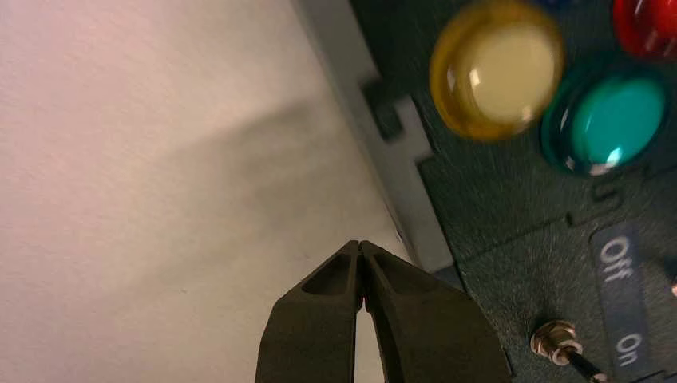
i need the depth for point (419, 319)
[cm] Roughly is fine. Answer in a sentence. From where the picture was taken, point (419, 319) is about 8 cm away.
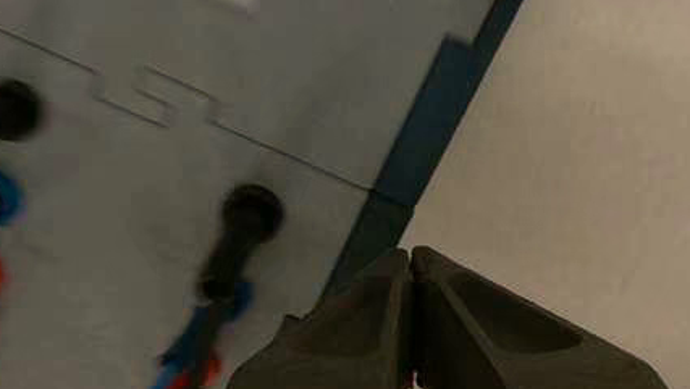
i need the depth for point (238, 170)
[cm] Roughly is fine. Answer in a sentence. From where the picture was taken, point (238, 170) is about 19 cm away.
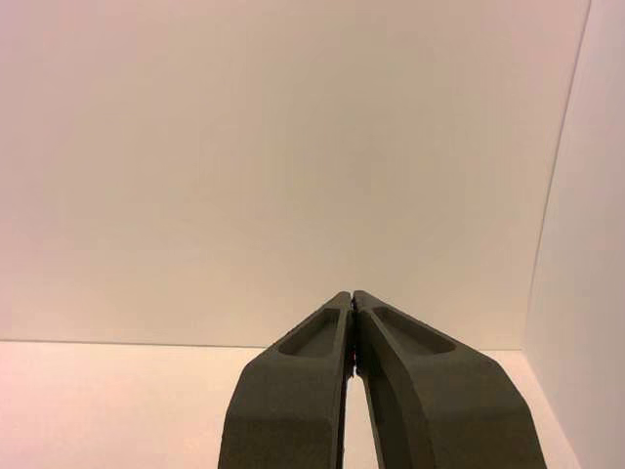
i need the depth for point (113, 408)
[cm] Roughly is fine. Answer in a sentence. From where the picture was taken, point (113, 408) is about 57 cm away.
